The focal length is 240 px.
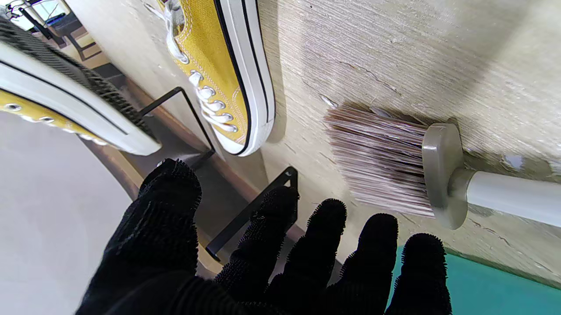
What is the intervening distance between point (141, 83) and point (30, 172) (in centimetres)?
34.8

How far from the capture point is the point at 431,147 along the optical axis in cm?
11.7

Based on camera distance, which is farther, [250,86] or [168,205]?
[250,86]

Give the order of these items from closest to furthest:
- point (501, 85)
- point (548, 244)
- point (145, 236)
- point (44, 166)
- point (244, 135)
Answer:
point (145, 236), point (501, 85), point (548, 244), point (244, 135), point (44, 166)

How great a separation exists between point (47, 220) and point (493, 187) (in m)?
0.73

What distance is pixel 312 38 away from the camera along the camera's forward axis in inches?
6.14

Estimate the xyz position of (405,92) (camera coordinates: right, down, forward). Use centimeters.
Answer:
(7.4, -4.2, 13.5)

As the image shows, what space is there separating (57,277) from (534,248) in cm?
68.3

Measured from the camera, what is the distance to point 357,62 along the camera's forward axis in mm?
143

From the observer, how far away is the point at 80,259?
0.48 metres

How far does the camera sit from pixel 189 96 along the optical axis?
458 mm

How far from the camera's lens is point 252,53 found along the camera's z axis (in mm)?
189

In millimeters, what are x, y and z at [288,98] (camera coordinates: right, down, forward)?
(13, -64, 222)

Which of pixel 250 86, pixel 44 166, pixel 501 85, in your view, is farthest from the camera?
pixel 44 166

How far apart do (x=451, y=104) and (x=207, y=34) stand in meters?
0.15

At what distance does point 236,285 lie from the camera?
3.75 inches

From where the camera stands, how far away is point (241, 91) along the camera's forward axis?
20.6cm

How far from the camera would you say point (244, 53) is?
184 millimetres

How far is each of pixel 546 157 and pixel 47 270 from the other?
0.71 m

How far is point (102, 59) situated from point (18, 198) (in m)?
0.50

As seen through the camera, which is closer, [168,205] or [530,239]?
[168,205]

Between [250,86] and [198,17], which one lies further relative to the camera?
[250,86]

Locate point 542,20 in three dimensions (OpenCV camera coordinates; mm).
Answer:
(92, -51, 80)
